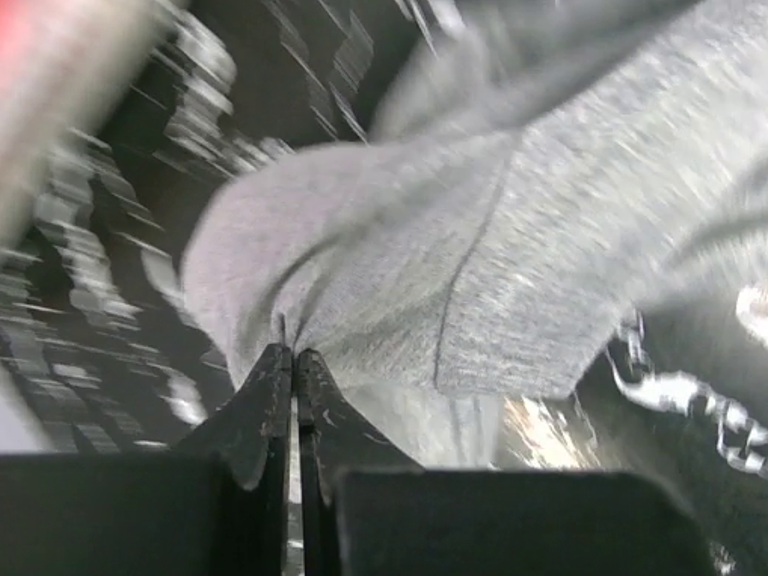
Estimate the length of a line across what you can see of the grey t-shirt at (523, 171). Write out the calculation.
Physical span ≈ 14.7 cm
Edge pixels: (440, 43), (618, 319)
Apparent span = √((618 − 440)² + (319 − 43)²) = 328 px
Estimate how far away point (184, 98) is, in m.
0.322
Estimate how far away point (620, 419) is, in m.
0.264
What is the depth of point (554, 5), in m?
0.255
